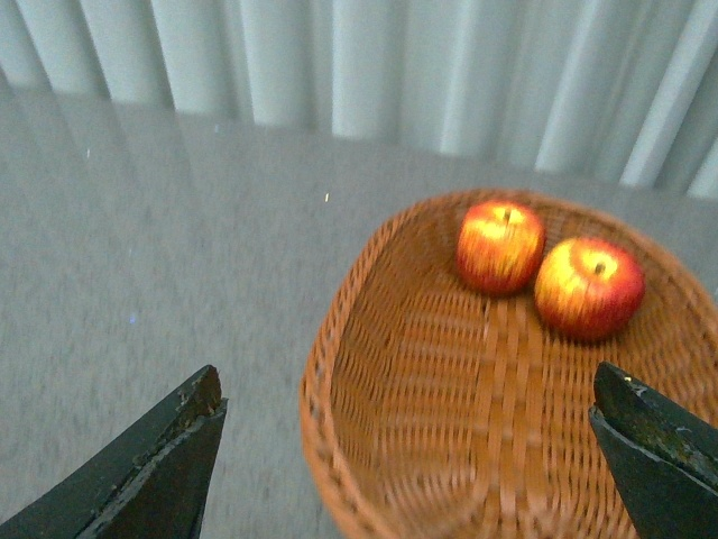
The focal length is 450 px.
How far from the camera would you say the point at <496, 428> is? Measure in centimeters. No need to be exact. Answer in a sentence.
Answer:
In this image, the depth of the point at <496, 428> is roughly 28 centimeters.
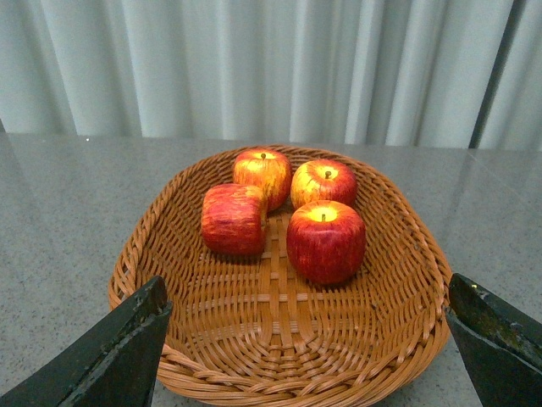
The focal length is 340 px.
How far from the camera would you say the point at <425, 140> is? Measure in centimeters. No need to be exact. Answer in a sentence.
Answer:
In this image, the depth of the point at <425, 140> is roughly 68 centimeters.
